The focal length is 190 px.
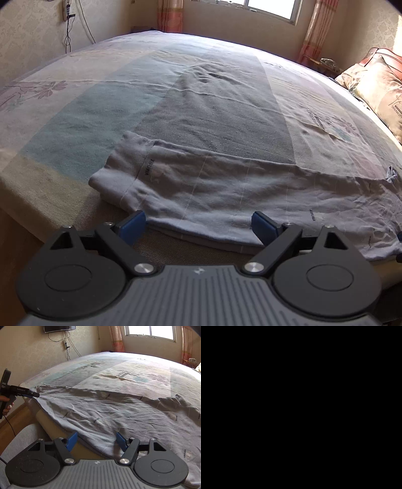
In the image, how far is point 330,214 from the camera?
18.8 cm

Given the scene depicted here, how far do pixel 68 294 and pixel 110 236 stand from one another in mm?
49

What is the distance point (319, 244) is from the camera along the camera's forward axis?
0.070m

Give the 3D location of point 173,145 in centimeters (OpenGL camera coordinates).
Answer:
(-2.9, 2.6, -21.0)

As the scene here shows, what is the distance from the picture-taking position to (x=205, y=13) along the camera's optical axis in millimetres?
1820

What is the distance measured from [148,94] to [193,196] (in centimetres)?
23.8

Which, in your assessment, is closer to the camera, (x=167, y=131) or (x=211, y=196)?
(x=211, y=196)

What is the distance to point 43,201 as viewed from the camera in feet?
0.497

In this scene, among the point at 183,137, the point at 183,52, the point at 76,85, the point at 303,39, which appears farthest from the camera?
the point at 303,39

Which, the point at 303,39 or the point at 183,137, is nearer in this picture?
the point at 183,137

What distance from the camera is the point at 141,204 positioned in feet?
0.526

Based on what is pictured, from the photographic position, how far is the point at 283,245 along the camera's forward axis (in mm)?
74

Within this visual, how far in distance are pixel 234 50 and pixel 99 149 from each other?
37.12 inches

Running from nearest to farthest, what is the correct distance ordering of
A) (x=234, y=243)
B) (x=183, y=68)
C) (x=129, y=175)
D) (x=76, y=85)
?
(x=234, y=243) → (x=129, y=175) → (x=76, y=85) → (x=183, y=68)

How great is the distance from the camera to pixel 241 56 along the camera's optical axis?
76.5 centimetres

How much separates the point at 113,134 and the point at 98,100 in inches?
4.66

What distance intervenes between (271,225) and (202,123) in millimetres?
201

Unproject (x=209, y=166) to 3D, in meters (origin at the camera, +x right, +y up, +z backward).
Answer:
(0.012, 0.003, -0.210)

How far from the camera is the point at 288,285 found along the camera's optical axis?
45mm

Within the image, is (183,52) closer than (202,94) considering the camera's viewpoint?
No

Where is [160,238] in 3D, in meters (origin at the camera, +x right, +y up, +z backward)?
(-0.034, -0.061, -0.154)

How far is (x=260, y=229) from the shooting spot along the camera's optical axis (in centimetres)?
12.8

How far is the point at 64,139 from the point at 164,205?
18.8 centimetres
